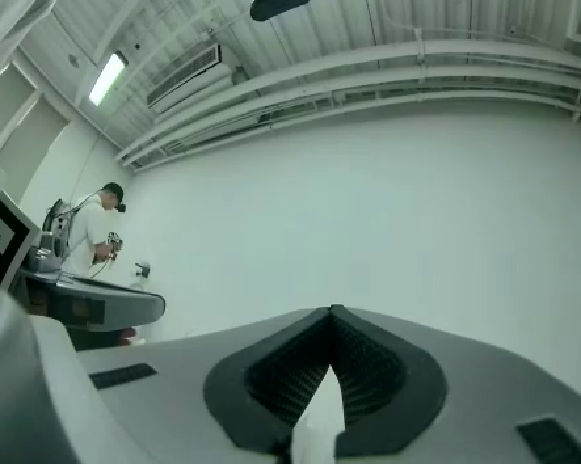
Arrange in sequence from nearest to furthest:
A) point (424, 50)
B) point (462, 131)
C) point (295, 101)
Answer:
point (424, 50), point (462, 131), point (295, 101)

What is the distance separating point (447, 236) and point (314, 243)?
0.676 metres

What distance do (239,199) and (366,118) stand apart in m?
1.161

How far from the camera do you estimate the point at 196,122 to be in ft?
5.875

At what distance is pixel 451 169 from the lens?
832 millimetres

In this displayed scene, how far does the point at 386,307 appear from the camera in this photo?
77.2 centimetres

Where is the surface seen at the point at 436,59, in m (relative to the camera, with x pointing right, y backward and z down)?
(1.015, -0.878, -1.264)

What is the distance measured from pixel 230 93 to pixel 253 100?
205 mm

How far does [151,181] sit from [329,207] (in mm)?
2865

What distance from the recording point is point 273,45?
121.5 centimetres

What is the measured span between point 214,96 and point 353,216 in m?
1.543

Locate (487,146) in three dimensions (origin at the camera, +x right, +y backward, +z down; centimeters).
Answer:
(116.1, -75.8, -50.0)

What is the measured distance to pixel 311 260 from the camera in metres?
1.031

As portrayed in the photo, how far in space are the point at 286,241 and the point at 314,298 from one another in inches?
14.24

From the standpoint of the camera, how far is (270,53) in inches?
50.63

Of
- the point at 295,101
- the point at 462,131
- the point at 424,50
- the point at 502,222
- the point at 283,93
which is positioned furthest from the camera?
the point at 295,101

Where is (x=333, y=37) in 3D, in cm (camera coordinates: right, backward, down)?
(25.6, -104.8, -144.2)

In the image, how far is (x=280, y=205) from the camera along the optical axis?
4.242 feet

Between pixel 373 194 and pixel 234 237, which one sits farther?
pixel 234 237

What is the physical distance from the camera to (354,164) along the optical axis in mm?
1153

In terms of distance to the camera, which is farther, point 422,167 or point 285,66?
point 285,66

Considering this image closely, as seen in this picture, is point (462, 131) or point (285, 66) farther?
point (285, 66)

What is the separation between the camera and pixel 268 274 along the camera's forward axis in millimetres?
1120
